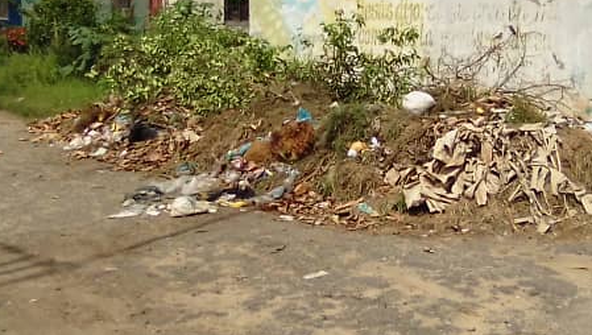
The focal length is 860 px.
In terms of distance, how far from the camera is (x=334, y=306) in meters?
5.35

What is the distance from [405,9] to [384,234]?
5319 mm

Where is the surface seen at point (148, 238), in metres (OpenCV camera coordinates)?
(-1.17, 0.55, 6.90)

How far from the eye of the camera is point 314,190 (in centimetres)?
798

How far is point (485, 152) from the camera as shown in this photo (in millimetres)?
7569

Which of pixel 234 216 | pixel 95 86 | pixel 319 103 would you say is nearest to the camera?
pixel 234 216

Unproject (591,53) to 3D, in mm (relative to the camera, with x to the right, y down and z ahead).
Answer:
(3369, -1301, 9733)

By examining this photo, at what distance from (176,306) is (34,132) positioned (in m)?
7.14

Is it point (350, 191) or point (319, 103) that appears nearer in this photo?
point (350, 191)

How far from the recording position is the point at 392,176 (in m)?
7.75

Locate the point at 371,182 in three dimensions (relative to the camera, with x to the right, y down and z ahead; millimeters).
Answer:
(679, 133, 7800)

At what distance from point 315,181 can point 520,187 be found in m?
1.90

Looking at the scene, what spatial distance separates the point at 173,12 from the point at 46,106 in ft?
9.04

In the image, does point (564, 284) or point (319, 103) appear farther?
point (319, 103)

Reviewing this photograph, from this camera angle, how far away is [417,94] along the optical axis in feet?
29.8

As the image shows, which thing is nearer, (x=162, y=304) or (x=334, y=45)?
(x=162, y=304)

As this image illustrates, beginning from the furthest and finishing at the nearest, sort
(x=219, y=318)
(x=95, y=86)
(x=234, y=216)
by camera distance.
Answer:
1. (x=95, y=86)
2. (x=234, y=216)
3. (x=219, y=318)

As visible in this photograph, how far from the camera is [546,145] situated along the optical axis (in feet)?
25.0

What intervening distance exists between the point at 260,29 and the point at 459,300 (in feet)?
29.3

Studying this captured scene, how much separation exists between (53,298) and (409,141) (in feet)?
12.2

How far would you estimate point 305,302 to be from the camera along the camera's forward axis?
214 inches

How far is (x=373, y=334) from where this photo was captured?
4917mm

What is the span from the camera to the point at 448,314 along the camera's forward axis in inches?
204
